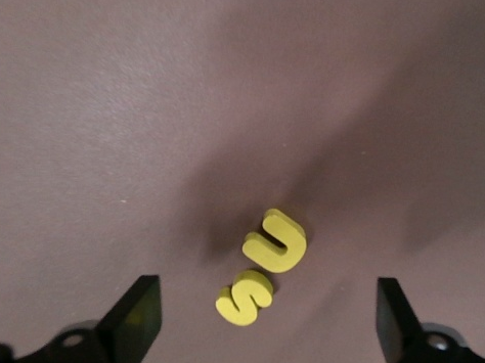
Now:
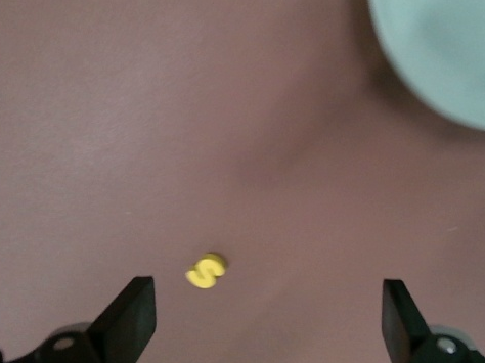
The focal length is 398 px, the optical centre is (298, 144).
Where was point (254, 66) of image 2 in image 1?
out of view
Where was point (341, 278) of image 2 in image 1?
[453, 314]
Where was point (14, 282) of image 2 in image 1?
out of view
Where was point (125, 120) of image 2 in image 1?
[123, 44]
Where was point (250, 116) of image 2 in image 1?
[329, 43]
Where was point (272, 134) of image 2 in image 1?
[364, 76]
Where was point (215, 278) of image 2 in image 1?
[258, 309]
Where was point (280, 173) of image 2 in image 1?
[373, 142]
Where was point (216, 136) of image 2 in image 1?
[271, 77]
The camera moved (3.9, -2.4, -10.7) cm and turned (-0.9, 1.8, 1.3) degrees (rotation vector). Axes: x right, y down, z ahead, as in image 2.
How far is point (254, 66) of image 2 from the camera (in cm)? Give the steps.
Match in image 1: out of view, so can't triangulate
Depth ≈ 25.7 cm
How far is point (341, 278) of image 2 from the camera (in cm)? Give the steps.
Match in image 1: (453, 314)
Lens distortion: small
Corrected for the turn = (453, 314) rotated by (0.9, -1.8, -1.3) degrees = (441, 301)
Shift in x = 441 - 341 = 100 px
Pixels from centre = 441 - 298 = 143 px
Depth = (focal length × move right - pixels from centre × move ahead) / shift = (398 × 3.9 - 143 × (-10.7)) / 100 = (1552.2 - (-1530.1)) / 100 = 3082.3 / 100 = 30.8 cm
